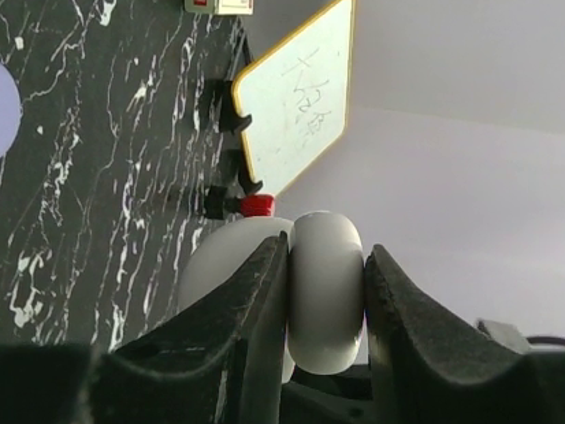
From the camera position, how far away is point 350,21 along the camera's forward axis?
0.68 metres

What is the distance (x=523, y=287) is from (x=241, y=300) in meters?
0.82

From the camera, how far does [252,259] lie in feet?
0.42

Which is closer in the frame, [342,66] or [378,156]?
[342,66]

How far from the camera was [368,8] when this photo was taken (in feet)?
2.22

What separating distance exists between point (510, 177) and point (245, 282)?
857 millimetres

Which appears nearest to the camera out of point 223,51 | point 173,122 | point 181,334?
point 181,334

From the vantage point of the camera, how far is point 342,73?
0.76m

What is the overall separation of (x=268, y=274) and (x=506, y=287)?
797 millimetres

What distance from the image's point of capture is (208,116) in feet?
1.97

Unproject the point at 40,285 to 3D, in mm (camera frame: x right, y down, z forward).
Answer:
(-140, 42, 328)

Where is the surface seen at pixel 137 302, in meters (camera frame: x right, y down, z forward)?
(-0.123, 0.077, 0.475)

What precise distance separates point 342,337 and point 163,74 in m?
0.38

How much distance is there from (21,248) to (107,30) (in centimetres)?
15.3

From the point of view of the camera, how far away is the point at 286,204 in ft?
2.98

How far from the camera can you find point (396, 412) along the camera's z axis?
7.5 centimetres

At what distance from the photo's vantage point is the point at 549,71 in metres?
0.73

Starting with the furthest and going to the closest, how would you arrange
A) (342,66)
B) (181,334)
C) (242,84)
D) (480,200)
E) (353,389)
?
(480,200), (342,66), (242,84), (353,389), (181,334)

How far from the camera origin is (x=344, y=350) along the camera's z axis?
0.451 feet

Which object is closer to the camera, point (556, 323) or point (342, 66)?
point (342, 66)

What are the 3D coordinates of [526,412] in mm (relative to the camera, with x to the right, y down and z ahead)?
(16, 13, 33)

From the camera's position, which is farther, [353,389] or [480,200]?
[480,200]

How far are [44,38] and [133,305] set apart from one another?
9.52 inches
